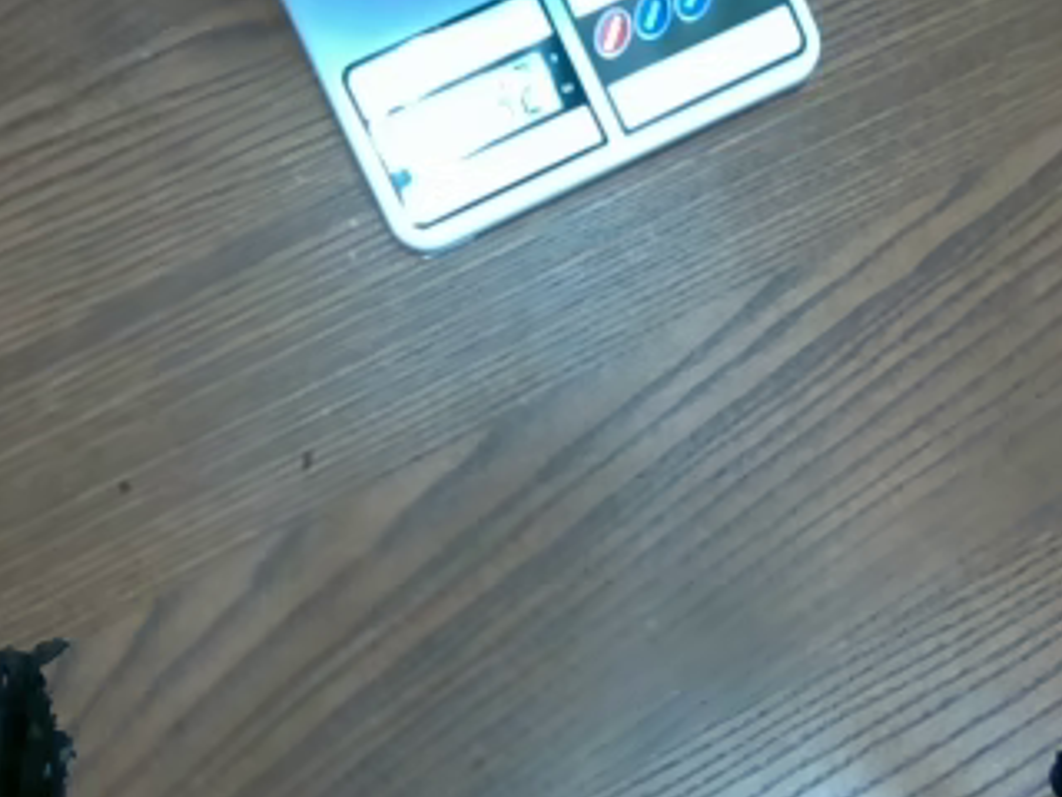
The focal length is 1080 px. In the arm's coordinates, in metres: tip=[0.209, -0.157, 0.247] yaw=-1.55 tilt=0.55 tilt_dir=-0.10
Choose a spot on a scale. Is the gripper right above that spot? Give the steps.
Scale: pixel (535, 38)
Going straight down, the gripper lands at: (521, 510)
Gap right in the picture: about 0.001 m
Gap up in the picture: about 0.149 m
Picture right, in the arm's axes = (cos(yaw), sin(yaw)) = (cos(-1.55), sin(-1.55)) = (0.021, -1.000)
Picture up, in the arm's axes = (-sin(yaw), cos(yaw)) = (1.000, 0.021)
Move = gap right * picture right + gap up * picture up = 0.001 * (0.021, -1.000) + 0.149 * (1.000, 0.021) = (0.149, 0.002) m
Target = tip + move = (0.209, -0.157) + (0.149, 0.002) = (0.358, -0.155) m
Distance to move = sqrt(0.149^2 + 0.002^2) = 0.149 m
Lined up (within 0.02 m)? 0.149 >= 0.02, so no
